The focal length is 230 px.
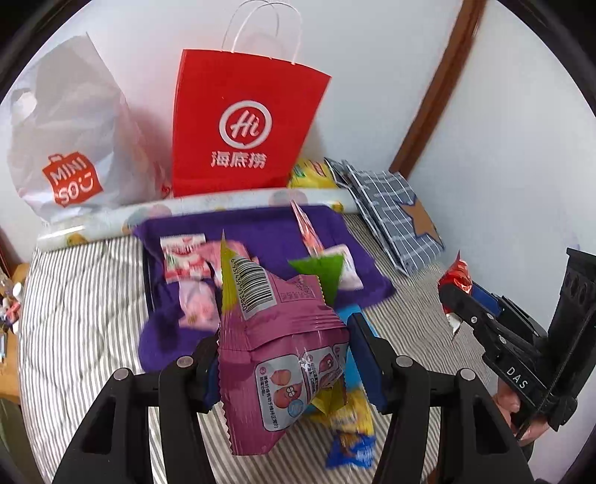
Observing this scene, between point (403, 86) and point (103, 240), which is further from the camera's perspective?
point (403, 86)

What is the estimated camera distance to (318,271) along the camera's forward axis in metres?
0.308

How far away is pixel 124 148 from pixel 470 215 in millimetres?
808

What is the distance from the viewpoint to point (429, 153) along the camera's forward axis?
59.6 cm

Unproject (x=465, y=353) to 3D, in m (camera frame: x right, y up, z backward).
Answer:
(0.345, -0.192, -0.338)

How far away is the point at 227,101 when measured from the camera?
0.265 m

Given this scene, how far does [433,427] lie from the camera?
0.740 feet

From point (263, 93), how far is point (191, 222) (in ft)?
0.727

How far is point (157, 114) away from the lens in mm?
307

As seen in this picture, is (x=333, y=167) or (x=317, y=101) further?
(x=333, y=167)

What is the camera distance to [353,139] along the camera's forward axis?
22.28 inches

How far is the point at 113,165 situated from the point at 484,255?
0.851 metres

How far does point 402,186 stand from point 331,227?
33.1 centimetres

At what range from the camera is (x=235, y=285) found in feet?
0.351

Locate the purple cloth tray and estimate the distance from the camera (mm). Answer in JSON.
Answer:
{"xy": [261, 223], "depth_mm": 381}

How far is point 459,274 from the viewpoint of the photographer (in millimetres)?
152

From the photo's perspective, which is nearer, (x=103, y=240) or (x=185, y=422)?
(x=185, y=422)

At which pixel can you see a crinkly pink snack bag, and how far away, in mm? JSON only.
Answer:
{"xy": [276, 350], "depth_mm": 83}

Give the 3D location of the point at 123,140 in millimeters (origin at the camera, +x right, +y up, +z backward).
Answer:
(-233, 163, -217)
